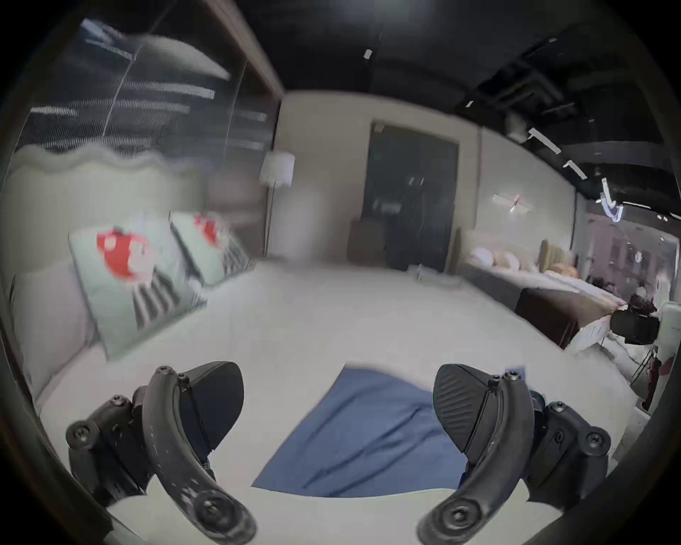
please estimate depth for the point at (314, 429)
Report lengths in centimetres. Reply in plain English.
From the lens, the point at (314, 429) is about 27.3 cm away.

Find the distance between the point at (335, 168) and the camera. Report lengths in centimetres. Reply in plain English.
From the viewpoint of this photo, the point at (335, 168) is 259.4 cm away.

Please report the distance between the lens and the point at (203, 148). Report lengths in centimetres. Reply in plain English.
The z-distance from the camera to the point at (203, 148) is 113.0 cm.

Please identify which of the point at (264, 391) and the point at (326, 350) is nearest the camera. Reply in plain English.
Between the point at (264, 391) and the point at (326, 350), the lens is nearest to the point at (264, 391).

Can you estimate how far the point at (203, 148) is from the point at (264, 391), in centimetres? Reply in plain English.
The segment joining the point at (264, 391) and the point at (203, 148) has a length of 169.8 cm.

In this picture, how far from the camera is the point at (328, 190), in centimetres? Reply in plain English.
In this image, the depth of the point at (328, 190) is roughly 266.8 cm.

